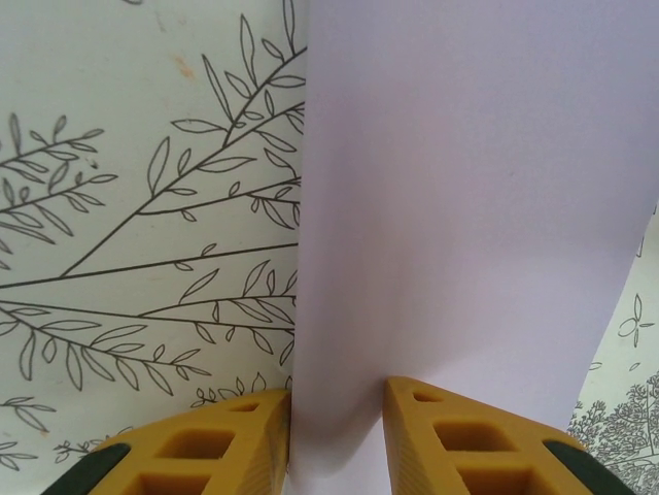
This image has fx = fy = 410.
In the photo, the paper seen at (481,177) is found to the right of the gripper.
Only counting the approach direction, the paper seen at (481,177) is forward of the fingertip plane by 0.9 cm.
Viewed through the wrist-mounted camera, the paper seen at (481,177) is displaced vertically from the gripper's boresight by 5.0 cm up.
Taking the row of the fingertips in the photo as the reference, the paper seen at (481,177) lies above it.
